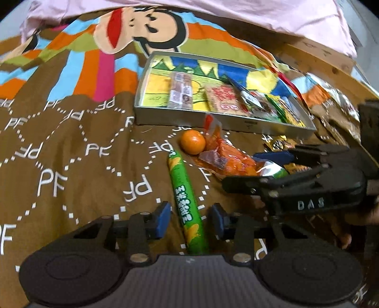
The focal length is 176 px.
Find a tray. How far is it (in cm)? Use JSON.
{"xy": [189, 118], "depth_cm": 26.0}
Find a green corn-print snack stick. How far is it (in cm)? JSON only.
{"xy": [187, 196], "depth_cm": 15.9}
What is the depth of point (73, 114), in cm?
18.2
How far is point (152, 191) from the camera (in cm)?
16.2
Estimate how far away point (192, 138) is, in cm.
22.3
